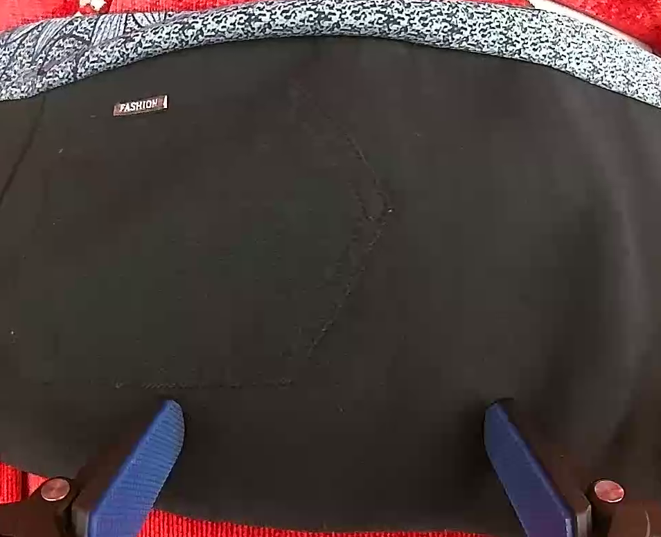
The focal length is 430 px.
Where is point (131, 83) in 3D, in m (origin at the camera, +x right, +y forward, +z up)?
(-0.087, 0.162, 0.082)

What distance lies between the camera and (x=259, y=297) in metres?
0.14

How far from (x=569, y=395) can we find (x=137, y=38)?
0.746ft

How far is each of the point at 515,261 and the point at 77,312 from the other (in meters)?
0.15

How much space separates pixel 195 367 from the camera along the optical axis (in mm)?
129

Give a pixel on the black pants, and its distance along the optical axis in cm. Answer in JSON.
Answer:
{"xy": [330, 256], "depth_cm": 13.8}

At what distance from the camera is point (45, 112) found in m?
0.16

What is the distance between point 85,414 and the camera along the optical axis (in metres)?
0.12

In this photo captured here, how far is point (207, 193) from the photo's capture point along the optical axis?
14.4cm

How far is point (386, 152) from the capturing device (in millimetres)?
148

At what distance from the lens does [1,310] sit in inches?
5.29

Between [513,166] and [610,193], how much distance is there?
44mm

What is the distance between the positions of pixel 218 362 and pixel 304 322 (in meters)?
0.03

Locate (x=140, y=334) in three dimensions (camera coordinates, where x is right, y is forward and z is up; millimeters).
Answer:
(-63, 132, -22)

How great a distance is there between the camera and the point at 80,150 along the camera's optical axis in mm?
153
